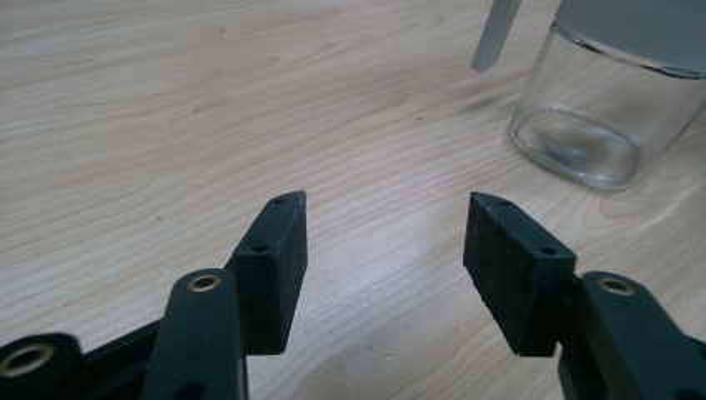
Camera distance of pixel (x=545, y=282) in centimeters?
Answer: 7.0cm.
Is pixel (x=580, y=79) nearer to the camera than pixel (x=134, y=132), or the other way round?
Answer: Pixel (x=580, y=79).
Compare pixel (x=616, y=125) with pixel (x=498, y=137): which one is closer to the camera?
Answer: Pixel (x=616, y=125).
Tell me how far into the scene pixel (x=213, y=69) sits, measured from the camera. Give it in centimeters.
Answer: 25.5cm.
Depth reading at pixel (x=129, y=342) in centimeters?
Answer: 6.2cm.
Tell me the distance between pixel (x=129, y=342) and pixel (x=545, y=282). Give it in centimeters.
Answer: 7.8cm.
